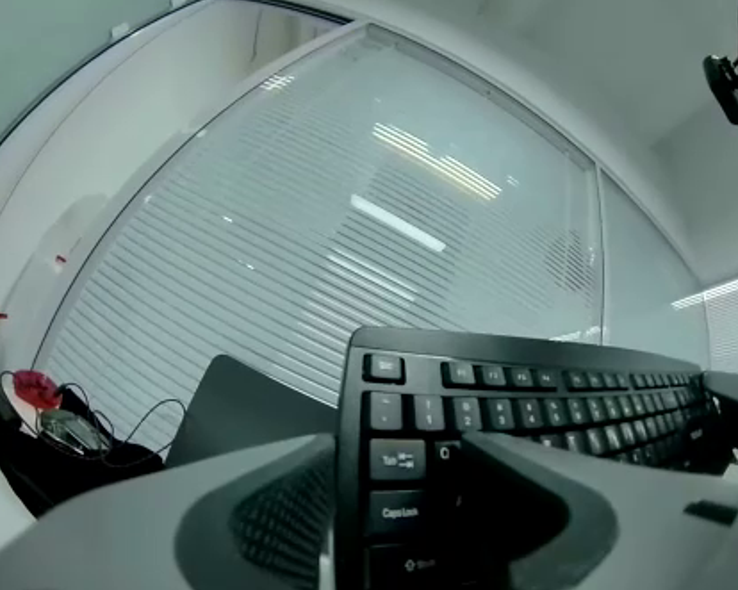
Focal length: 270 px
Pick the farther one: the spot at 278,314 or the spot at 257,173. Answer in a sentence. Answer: The spot at 257,173 lies farther out.
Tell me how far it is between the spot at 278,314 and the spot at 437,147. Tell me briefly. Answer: About 0.656 metres.
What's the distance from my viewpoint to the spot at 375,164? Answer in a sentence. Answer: I'd estimate 0.651 metres.
